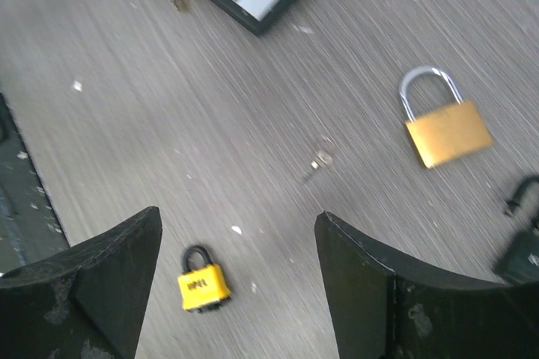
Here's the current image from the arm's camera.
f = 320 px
Prompt: Would the NumPy slice img[:, :img.shape[1] // 2] include the yellow padlock located at 448,132? Answer in JSON.
Response: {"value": "no"}

Prompt: From the camera's view, if a tape measure were pulled out from the gripper to reach the yellow padlock located at 448,132, which way would it extend, right or left? Answer in JSON.
Response: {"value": "right"}

